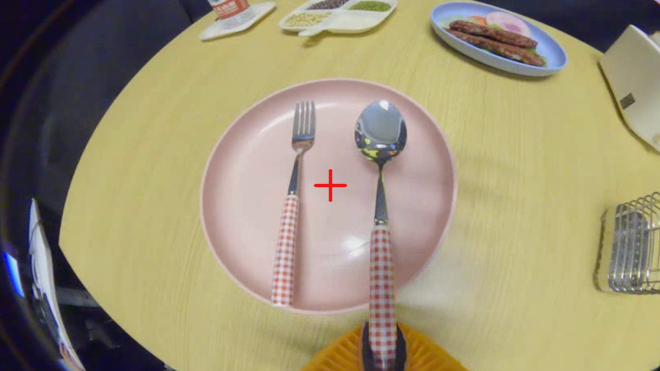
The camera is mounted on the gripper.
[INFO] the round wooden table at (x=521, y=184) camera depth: 0.19 meters
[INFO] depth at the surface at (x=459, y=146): 0.21 meters
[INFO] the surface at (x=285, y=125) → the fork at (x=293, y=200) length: 0.09 meters
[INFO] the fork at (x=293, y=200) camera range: 0.19 meters
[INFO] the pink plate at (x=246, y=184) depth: 0.22 meters
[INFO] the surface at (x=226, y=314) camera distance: 0.19 meters
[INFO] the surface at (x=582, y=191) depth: 0.17 meters
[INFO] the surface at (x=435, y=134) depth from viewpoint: 0.19 meters
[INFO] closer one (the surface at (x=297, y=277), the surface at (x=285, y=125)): the surface at (x=297, y=277)
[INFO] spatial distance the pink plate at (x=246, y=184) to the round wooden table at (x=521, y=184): 0.25 meters
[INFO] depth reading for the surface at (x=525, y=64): 0.21 meters
